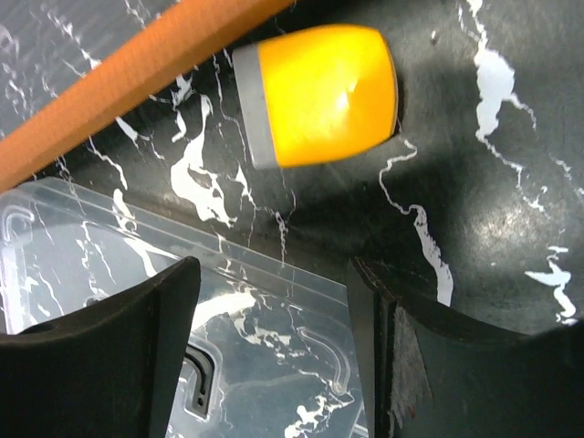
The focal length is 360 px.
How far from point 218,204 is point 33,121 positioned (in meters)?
0.094

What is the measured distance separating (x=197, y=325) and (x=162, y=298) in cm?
10.3

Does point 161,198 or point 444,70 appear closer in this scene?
point 444,70

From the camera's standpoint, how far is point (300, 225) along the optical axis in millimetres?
156

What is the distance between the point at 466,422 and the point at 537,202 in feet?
0.304

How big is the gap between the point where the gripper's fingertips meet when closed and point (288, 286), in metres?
0.023

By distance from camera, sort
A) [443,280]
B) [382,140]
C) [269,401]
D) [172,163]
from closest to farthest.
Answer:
[382,140], [443,280], [172,163], [269,401]

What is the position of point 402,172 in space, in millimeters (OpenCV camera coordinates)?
(42, -19, 135)

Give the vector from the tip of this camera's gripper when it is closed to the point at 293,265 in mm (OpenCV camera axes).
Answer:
(8, 3, 15)

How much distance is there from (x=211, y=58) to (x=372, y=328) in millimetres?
122

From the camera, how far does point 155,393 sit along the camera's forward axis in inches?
3.77

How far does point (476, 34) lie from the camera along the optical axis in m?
0.114

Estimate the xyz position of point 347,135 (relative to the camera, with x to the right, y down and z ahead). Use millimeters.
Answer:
(18, -29, 118)

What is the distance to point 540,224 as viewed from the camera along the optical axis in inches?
4.89

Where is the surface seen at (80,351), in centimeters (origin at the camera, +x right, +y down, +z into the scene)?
(-3.6, 2.2, 6.0)

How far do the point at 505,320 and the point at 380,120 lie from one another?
3.63 inches

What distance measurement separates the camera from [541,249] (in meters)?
0.126

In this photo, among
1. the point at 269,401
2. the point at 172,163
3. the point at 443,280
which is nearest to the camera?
the point at 443,280

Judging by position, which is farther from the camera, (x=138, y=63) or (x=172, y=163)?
(x=172, y=163)

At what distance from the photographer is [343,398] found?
17.6 cm

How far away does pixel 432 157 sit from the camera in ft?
0.426

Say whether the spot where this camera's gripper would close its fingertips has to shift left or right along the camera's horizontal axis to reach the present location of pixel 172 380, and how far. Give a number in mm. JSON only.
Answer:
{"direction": "left", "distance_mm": 29}

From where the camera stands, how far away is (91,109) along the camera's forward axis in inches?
5.86

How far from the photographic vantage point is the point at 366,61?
4.34 inches

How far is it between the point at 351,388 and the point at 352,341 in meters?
0.026

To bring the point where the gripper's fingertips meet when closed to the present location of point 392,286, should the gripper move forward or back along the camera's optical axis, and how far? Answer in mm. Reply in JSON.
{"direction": "back", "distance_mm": 45}

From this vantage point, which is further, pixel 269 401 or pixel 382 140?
pixel 269 401
